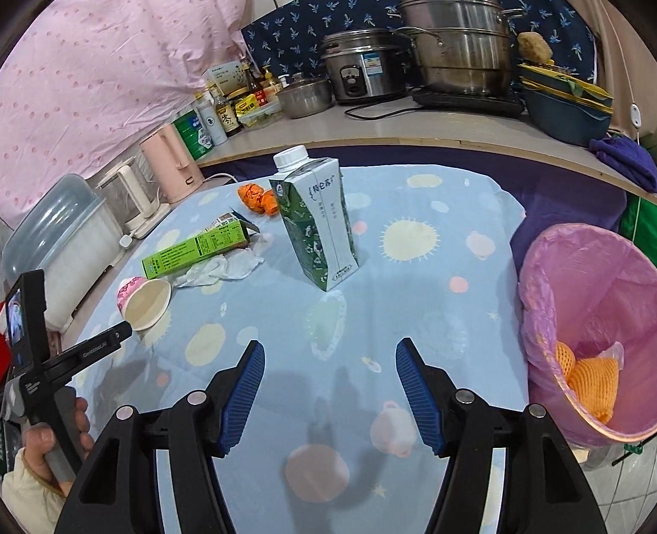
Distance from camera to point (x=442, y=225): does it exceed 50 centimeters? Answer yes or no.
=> No.
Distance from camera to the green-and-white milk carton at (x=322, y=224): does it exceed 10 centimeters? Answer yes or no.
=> Yes.
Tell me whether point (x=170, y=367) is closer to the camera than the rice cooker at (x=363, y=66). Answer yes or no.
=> Yes.
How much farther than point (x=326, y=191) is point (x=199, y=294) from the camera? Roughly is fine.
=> 11 centimeters.
